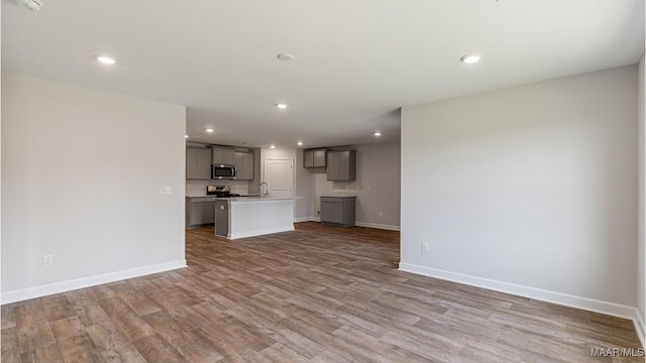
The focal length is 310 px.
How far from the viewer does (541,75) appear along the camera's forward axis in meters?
3.16

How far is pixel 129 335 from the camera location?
2508mm

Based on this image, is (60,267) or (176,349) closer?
(176,349)

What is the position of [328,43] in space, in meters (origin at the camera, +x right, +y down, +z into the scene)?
(0.05, -1.13, 2.50)

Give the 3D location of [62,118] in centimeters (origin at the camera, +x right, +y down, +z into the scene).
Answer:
(-297, -72, 349)

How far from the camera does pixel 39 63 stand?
2920 mm

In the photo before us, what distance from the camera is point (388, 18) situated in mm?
2123

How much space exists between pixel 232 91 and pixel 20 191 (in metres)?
2.47

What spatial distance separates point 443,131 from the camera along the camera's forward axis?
408 cm

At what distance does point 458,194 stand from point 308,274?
225 cm

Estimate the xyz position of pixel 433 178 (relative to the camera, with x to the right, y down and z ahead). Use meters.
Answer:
(1.50, -0.03, 4.16)

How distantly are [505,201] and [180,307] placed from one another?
3747 mm

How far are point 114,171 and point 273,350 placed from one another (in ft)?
10.1

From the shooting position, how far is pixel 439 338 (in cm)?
250

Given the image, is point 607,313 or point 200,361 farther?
point 607,313

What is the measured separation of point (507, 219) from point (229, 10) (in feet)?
11.6

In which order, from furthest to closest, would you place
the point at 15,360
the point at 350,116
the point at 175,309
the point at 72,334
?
the point at 350,116 → the point at 175,309 → the point at 72,334 → the point at 15,360

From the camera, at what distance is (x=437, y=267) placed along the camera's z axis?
411 cm

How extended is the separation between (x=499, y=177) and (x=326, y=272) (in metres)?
2.51

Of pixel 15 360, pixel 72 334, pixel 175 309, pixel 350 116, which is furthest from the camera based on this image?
pixel 350 116

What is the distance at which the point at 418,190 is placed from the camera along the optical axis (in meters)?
4.30

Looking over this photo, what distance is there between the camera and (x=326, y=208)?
9.27 meters

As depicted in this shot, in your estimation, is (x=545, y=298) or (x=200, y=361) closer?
(x=200, y=361)
